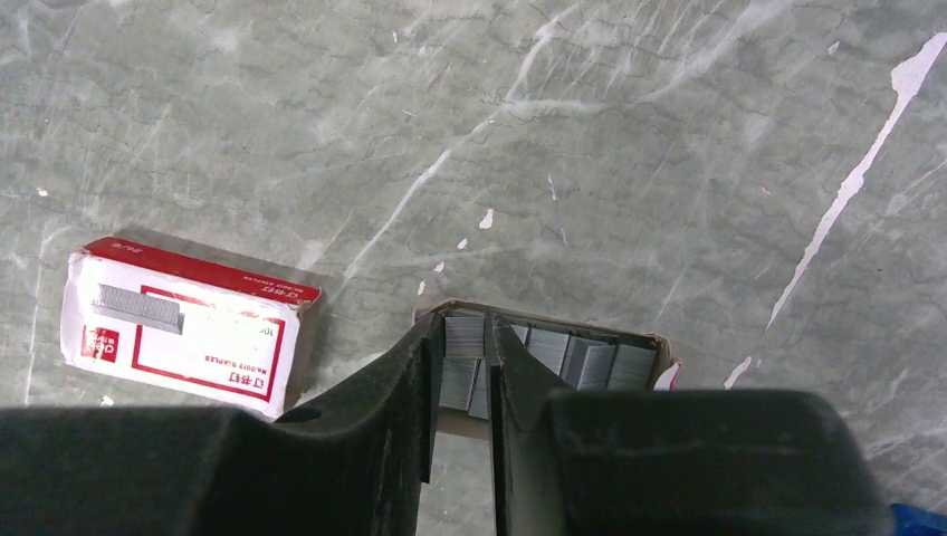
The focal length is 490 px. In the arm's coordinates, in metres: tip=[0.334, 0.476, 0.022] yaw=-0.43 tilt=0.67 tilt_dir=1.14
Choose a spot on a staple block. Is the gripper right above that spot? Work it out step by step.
Staple block: pixel (466, 344)
Spot straight below the gripper: (464, 317)
Gap right in the image ≈ 0.001 m
Gap up in the image ≈ -0.009 m
Image right, in the arm's axes = (cos(yaw), sin(yaw)) = (cos(-0.43), sin(-0.43)) = (0.909, -0.417)
Image up, in the arm's axes = (-sin(yaw), cos(yaw)) = (0.417, 0.909)
Move = gap right · image right + gap up · image up = 0.001 · (0.909, -0.417) + (-0.009) · (0.417, 0.909) = (-0.003, -0.009) m
Goal = tip + move = (0.334, 0.476) + (-0.003, -0.009) = (0.331, 0.467) m
Distance to move = √((-0.003)² + (-0.009)²) = 0.009 m
Lined up (within 0.02 m)? 0.009 < 0.02, so yes
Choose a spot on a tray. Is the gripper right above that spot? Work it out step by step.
Tray: pixel (558, 322)
Spot straight below the gripper: (464, 317)
Gap right in the image ≈ 0.031 m
Gap up in the image ≈ -0.002 m
Image right, in the arm's axes = (cos(yaw), sin(yaw)) = (cos(-0.43), sin(-0.43)) = (0.909, -0.417)
Image up, in the arm's axes = (-sin(yaw), cos(yaw)) = (0.417, 0.909)
Move = gap right · image right + gap up · image up = 0.031 · (0.909, -0.417) + (-0.002) · (0.417, 0.909) = (0.027, -0.015) m
Goal = tip + move = (0.334, 0.476) + (0.027, -0.015) = (0.361, 0.461) m
Distance to move = √(0.027² + (-0.015)²) = 0.031 m
Lined up (within 0.02 m)? 0.031 ≥ 0.02, so no
